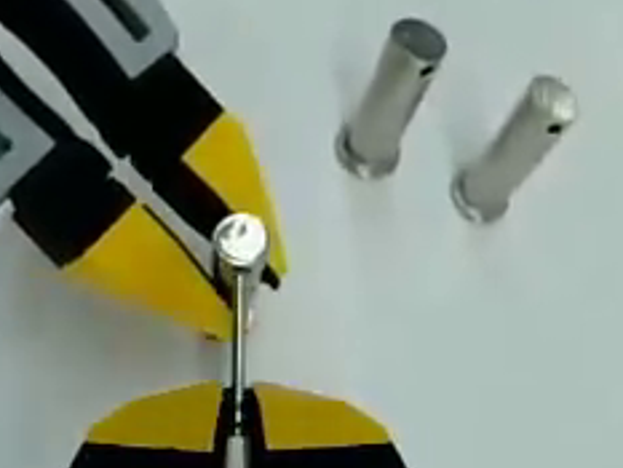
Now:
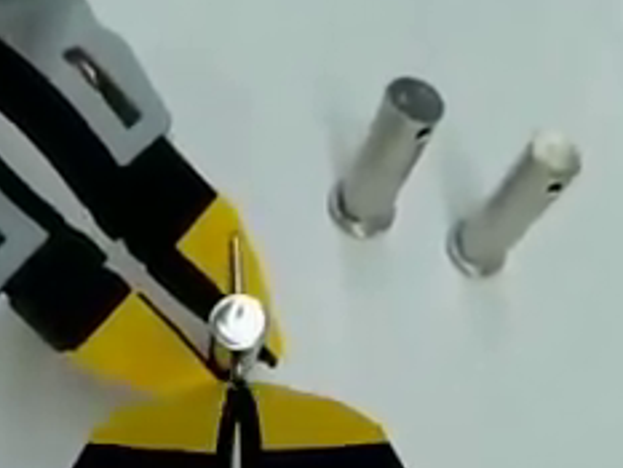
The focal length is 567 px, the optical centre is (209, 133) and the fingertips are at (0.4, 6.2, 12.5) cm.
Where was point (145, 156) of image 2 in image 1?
[153, 70]
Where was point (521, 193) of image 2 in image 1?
[522, 138]
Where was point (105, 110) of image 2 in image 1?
[115, 25]
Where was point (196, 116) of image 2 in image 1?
[208, 58]
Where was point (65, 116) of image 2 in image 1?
[76, 30]
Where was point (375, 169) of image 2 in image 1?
[380, 109]
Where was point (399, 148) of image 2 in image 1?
[404, 87]
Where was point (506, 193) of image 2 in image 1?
[507, 138]
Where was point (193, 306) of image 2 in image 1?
[197, 223]
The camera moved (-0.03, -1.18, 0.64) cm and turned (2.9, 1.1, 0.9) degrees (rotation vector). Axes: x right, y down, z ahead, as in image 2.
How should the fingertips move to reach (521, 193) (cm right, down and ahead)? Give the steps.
Match in image 1: (522, 138)
Lens distortion: too large to triangulate
Estimated depth ≈ 16.3 cm
Right of the camera ≈ 10.1 cm
Down from the camera ≈ 1.9 cm
From the fingertips = (right, down, depth) - fingertips = (10.1, 1.9, 16.3) - (0.4, 6.2, 12.5) = (9.7, -4.3, 3.8) cm
Between the fingers? no
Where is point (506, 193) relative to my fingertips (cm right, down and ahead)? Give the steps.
Match in image 1: (507, 138)
Lens distortion: too large to triangulate
Estimated depth ≈ 17.0 cm
Right of the camera ≈ 9.9 cm
Down from the camera ≈ 2.0 cm
From the fingertips = (right, down, depth) - fingertips = (9.9, 2.0, 17.0) - (0.4, 6.2, 12.5) = (9.5, -4.2, 4.5) cm
Between the fingers? no
